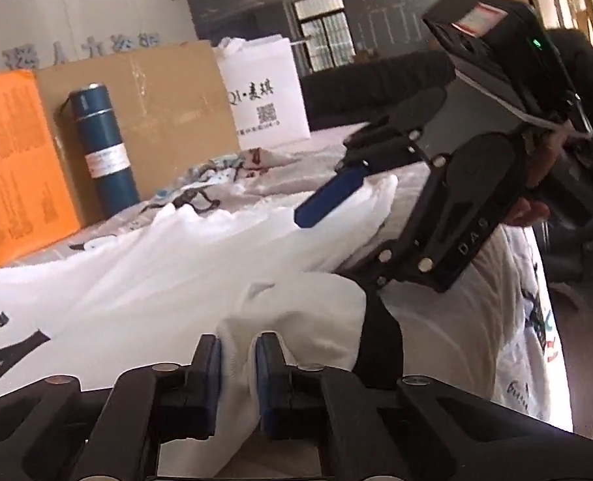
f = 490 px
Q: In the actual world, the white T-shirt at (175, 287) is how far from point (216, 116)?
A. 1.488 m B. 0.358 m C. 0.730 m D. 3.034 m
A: C. 0.730 m
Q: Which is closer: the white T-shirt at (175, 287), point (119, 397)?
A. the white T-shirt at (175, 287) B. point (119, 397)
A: B. point (119, 397)
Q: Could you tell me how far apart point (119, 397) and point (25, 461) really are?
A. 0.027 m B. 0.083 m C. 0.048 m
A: A. 0.027 m
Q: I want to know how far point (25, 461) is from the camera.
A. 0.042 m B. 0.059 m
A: B. 0.059 m
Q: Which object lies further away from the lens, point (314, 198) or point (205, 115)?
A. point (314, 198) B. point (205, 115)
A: B. point (205, 115)
